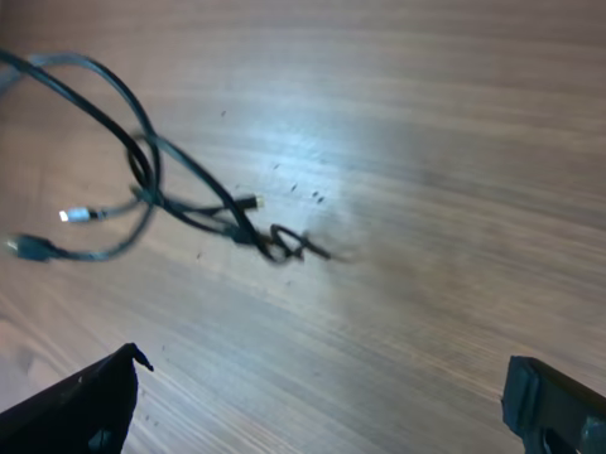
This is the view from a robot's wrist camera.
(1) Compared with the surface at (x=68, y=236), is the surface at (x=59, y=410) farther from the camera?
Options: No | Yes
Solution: No
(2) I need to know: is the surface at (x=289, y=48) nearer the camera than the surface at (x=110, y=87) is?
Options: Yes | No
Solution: Yes
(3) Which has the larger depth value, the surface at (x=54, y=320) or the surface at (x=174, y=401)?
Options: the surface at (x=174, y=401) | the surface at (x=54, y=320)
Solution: the surface at (x=54, y=320)
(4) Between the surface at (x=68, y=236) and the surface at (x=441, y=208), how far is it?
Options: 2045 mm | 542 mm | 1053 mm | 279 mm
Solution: 542 mm
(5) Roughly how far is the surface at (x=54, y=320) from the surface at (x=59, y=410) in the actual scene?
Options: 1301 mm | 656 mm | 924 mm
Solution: 656 mm
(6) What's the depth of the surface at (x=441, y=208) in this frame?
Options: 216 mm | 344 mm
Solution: 344 mm
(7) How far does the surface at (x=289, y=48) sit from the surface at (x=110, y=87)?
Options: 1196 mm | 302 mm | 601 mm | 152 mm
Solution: 302 mm
